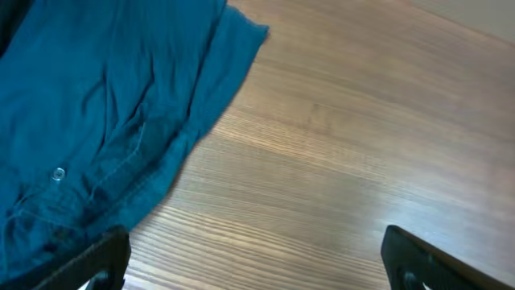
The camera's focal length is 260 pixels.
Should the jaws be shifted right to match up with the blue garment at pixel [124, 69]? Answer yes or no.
no
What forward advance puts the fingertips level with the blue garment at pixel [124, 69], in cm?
29.1
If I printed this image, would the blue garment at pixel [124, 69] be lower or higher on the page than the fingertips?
higher
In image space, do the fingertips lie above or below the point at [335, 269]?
above
